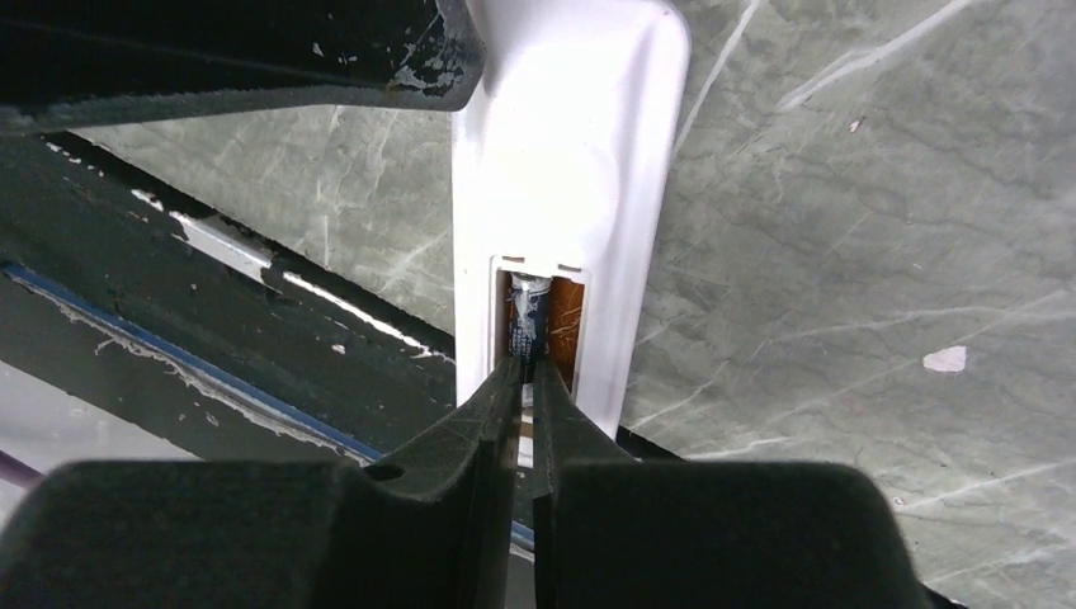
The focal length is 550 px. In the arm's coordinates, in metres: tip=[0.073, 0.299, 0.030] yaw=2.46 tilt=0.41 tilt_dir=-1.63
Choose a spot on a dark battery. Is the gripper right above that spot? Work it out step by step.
Dark battery: at (528, 297)
Spot straight below the gripper: (544, 333)
Error right in the picture ≈ 0.001 m
Error up in the picture ≈ 0.023 m
Picture right, in the arm's axes = (cos(yaw), sin(yaw)) = (cos(2.46), sin(2.46)) = (-0.777, 0.630)
Picture up, in the arm's axes = (-sin(yaw), cos(yaw)) = (-0.630, -0.777)
Move = error right · picture right + error up · picture up = 0.001 · (-0.777, 0.630) + 0.023 · (-0.630, -0.777) = (-0.015, -0.017) m
Target = tip + move = (0.073, 0.299) + (-0.015, -0.017) = (0.058, 0.282) m
Length of the move = √((-0.015)² + (-0.017)²) = 0.023 m
Lined up (within 0.02 m)? 0.023 ≥ 0.02, so no
